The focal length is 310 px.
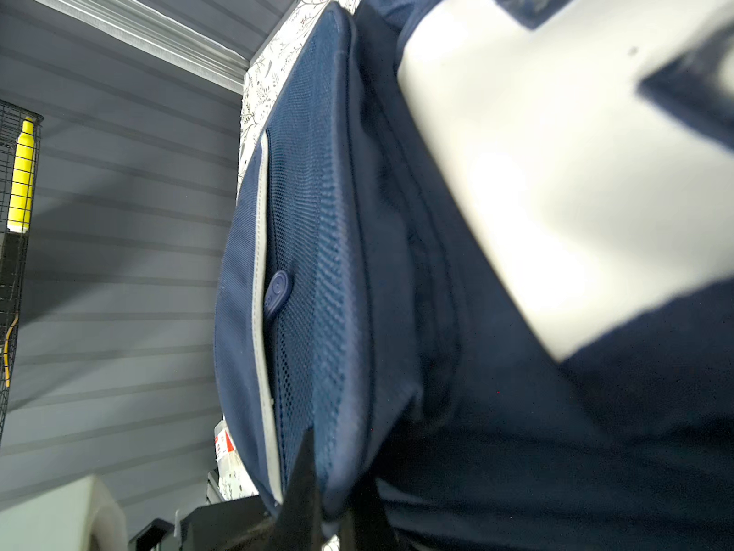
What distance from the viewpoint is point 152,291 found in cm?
49.0

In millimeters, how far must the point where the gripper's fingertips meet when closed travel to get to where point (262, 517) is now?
67

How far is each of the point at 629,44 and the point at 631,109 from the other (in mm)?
15

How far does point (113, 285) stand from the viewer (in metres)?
0.452

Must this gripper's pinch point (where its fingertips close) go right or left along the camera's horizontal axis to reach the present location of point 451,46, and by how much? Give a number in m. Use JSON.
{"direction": "right", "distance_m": 0.037}

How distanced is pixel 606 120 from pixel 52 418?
0.640 m

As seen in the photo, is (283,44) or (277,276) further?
(283,44)

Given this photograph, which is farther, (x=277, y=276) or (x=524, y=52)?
(x=277, y=276)

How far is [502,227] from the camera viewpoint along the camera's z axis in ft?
0.258

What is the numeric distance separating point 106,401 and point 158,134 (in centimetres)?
42.1

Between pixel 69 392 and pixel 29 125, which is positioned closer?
pixel 29 125

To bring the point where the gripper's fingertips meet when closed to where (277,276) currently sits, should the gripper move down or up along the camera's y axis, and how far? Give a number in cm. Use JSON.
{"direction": "up", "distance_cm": 4.8}

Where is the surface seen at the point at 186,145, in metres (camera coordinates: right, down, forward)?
(-0.334, -0.225, 0.532)

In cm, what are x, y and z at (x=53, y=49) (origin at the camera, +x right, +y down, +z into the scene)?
(-46.7, -31.6, 40.4)

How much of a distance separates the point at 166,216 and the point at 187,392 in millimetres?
295

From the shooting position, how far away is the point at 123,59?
0.466 m

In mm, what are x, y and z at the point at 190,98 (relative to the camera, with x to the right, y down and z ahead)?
(-332, -310, 539)

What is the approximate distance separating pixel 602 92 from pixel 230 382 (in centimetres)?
17.9

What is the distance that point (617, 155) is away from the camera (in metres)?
0.068

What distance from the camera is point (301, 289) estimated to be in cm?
12.7

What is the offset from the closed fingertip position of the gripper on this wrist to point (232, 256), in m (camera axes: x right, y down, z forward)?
(-0.073, -0.059, 0.091)

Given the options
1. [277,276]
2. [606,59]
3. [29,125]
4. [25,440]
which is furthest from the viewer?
[25,440]

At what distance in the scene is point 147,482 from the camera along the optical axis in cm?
48.6

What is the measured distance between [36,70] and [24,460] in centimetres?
51.7

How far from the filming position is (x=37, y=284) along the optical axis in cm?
39.0

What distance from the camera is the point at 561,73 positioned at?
3.05 inches

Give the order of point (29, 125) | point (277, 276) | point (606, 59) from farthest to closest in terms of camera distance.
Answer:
point (29, 125) → point (277, 276) → point (606, 59)
